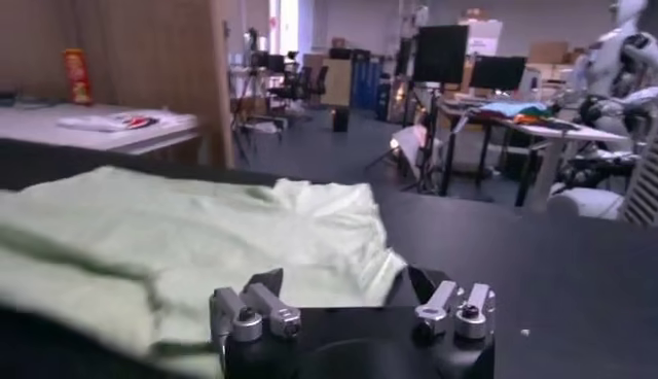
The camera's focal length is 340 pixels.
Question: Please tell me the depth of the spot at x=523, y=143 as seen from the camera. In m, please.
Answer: 3.56

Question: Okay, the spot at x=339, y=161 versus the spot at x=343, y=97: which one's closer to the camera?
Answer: spot at x=339, y=161

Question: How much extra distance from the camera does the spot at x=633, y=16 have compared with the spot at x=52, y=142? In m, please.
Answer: 1.26

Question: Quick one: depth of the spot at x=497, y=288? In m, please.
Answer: 0.36

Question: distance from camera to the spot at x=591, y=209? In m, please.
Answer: 2.23

